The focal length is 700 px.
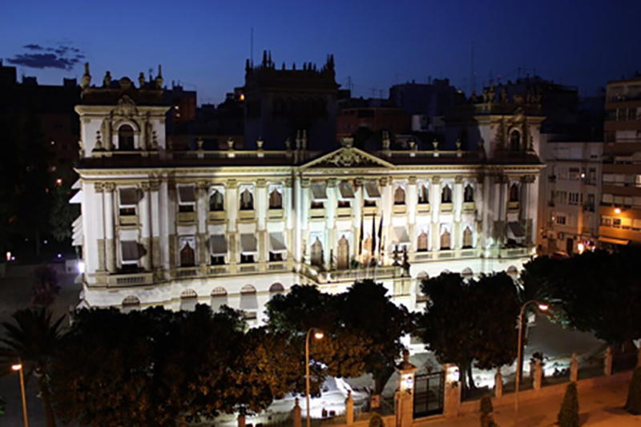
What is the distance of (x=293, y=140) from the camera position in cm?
6519

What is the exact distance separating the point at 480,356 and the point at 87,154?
3154 cm

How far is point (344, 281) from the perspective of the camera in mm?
56281

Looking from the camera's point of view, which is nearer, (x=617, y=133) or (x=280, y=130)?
(x=280, y=130)

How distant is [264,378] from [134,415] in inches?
272

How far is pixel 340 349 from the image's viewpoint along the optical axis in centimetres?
3997

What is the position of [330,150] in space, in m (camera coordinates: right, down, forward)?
(0.90, -5.69, 62.69)

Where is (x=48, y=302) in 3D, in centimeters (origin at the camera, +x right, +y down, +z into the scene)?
(-2403, 786, 6162)

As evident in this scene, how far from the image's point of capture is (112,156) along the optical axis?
52469 mm

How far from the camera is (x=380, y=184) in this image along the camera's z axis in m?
60.8

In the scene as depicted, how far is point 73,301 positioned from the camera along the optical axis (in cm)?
6519

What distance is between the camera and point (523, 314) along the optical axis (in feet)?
154

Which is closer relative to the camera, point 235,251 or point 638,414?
point 638,414

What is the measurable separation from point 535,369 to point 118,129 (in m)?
34.4

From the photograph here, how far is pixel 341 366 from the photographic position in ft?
132

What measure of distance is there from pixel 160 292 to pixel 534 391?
28.2m

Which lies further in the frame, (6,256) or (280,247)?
(6,256)

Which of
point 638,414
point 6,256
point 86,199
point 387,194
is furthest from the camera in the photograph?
point 6,256

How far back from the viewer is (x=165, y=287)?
2137 inches

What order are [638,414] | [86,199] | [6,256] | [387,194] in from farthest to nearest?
[6,256] → [387,194] → [86,199] → [638,414]

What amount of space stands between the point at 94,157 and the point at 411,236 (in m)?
28.0

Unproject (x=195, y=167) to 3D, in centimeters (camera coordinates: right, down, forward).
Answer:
(-985, -365, 5481)

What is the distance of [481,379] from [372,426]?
15.8 meters
